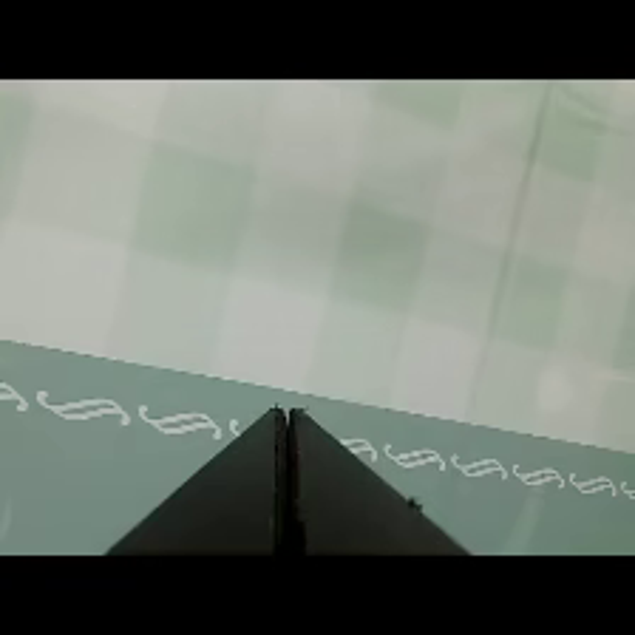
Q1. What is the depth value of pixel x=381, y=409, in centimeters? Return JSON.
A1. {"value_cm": 28.3}

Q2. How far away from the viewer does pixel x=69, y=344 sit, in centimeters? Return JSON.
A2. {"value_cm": 23.3}

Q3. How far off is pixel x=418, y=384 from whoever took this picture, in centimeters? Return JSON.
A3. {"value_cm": 28.8}

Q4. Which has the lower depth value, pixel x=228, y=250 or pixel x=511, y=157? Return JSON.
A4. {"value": "pixel x=228, y=250"}

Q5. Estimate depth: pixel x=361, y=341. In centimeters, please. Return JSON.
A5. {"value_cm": 27.6}

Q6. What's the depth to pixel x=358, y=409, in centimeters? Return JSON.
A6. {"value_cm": 27.9}

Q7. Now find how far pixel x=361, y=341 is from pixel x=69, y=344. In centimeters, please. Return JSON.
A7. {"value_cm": 11.3}

